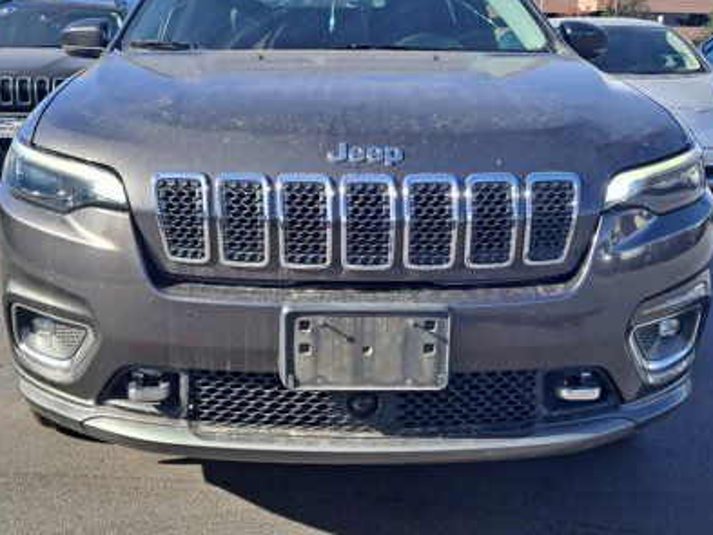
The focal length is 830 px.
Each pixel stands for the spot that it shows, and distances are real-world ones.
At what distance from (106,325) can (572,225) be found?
4.12ft

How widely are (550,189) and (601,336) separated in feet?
1.35

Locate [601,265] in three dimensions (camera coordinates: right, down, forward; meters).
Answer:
(0.64, -0.01, 2.23)

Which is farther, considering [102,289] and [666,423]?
[666,423]

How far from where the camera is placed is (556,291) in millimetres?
2191

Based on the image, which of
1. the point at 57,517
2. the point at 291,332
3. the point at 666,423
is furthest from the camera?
the point at 666,423

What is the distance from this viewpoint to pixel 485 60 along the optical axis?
310 centimetres

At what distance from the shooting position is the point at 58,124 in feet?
7.82

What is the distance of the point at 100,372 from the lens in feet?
7.13

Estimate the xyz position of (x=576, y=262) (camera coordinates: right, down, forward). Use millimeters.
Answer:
(580, -15, 2235)

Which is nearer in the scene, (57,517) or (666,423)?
(57,517)

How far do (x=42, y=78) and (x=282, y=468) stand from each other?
5.12 metres

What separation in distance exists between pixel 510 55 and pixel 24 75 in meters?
4.94

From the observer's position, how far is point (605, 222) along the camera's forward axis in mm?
2253

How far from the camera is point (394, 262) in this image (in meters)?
2.14

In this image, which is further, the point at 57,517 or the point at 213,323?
the point at 57,517

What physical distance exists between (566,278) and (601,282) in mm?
88

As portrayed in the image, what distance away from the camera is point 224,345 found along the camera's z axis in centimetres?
208

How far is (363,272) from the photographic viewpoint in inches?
84.2

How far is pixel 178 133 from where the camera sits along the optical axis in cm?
222

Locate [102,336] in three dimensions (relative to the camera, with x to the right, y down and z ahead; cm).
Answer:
(-67, 18, 214)

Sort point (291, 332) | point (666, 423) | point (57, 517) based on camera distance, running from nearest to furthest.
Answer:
point (291, 332) < point (57, 517) < point (666, 423)

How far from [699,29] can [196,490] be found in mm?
86174
